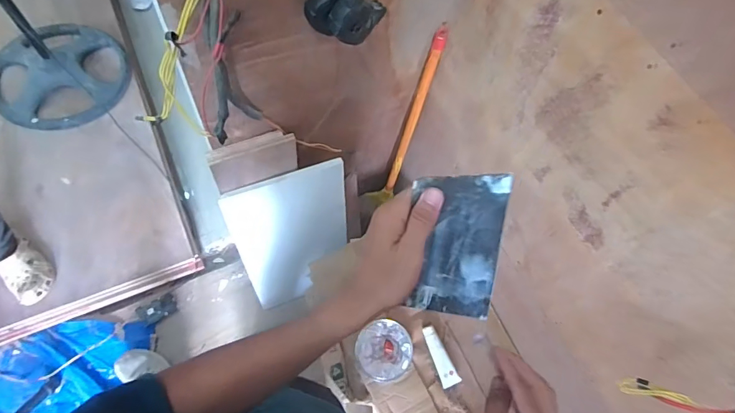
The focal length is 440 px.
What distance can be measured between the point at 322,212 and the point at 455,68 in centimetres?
50.4

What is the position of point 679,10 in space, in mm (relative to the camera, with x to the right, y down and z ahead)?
(384, -241, 538)

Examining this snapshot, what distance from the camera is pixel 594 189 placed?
0.768 metres

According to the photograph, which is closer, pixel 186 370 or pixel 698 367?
pixel 186 370

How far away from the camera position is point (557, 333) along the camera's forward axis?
43.21 inches

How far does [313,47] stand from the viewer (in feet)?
2.785

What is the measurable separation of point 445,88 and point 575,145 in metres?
0.397

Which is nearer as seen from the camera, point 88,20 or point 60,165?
point 60,165

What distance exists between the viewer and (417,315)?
4.043 feet

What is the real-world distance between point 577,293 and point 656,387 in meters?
0.272

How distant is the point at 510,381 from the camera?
0.431 m

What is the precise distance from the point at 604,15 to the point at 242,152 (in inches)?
29.31

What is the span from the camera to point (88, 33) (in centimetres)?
172.2

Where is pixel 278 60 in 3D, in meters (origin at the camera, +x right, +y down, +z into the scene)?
(-0.172, -0.284, 0.848)

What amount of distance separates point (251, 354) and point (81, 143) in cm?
152.1

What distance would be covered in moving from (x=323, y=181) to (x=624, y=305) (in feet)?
2.347

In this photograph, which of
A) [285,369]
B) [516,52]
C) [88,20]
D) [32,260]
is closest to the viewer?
[285,369]

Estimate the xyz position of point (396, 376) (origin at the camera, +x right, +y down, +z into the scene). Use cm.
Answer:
(7.7, 45.5, 116.7)

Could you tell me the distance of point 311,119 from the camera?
1051 mm

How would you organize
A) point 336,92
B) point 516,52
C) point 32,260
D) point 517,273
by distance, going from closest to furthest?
point 516,52 < point 336,92 < point 517,273 < point 32,260

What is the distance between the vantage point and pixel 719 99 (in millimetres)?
531

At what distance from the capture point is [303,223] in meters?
1.208

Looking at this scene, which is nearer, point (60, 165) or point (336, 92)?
point (336, 92)
